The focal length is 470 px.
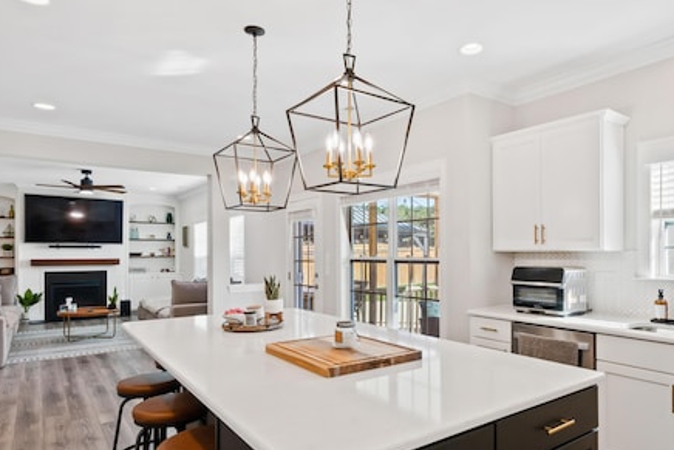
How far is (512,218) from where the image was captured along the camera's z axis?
3523mm

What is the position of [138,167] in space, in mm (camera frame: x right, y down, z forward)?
(-2227, -640, 5689)

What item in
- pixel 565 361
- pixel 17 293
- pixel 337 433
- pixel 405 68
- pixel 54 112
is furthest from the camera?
pixel 17 293

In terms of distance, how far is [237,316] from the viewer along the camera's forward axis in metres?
2.81

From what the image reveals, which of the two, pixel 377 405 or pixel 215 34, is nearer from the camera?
pixel 377 405

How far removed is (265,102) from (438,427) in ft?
12.0

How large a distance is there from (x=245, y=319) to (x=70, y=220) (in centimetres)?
849

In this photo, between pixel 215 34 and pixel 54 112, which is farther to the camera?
pixel 54 112

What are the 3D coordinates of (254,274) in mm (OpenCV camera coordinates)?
(-1204, 749, 7228)

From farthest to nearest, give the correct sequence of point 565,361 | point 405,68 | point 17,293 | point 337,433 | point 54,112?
point 17,293
point 54,112
point 405,68
point 565,361
point 337,433

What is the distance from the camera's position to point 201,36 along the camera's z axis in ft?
10.0

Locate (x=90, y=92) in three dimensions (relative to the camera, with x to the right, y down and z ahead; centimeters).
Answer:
(-197, -107, 412)

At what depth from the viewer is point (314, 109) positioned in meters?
4.66

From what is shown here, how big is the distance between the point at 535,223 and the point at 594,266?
514 millimetres

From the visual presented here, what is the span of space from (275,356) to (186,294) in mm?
5258

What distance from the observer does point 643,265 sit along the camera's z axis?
9.70 feet

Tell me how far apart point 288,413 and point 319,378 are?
368 millimetres

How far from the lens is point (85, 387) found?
4.95 m

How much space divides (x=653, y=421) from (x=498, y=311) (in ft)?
3.92

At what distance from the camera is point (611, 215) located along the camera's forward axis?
9.80ft

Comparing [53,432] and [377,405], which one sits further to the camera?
[53,432]

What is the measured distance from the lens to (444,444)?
119 cm

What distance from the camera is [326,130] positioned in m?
5.31
